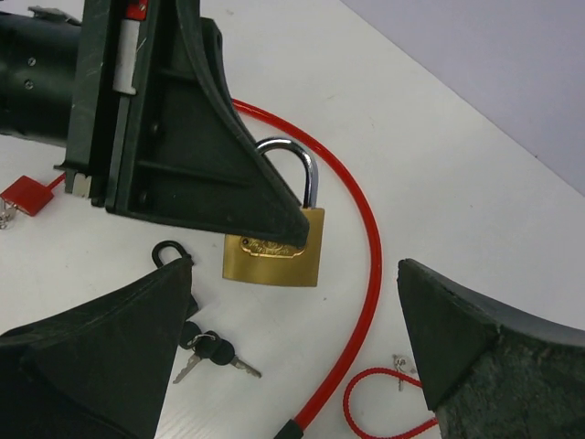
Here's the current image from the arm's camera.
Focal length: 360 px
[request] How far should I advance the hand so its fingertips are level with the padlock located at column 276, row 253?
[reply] About 0.016 m.
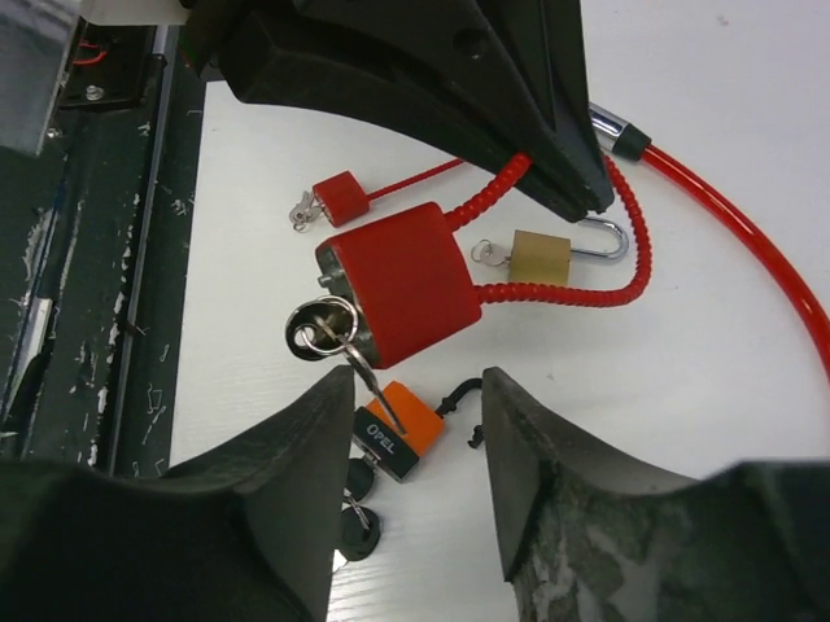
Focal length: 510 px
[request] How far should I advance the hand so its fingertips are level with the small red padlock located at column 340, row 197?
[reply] About 0.220 m.
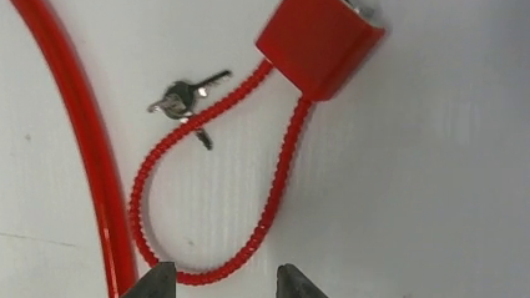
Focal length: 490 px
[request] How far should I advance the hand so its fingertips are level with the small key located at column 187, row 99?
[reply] About 0.088 m.
